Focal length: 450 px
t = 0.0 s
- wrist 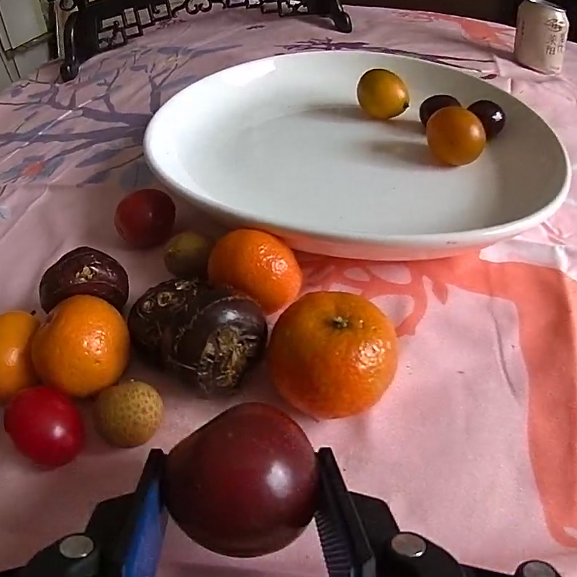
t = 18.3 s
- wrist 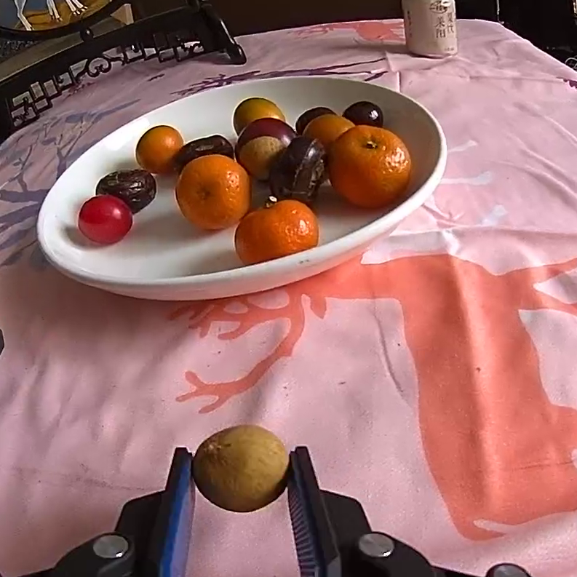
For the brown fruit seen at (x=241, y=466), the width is 0.024 meters.
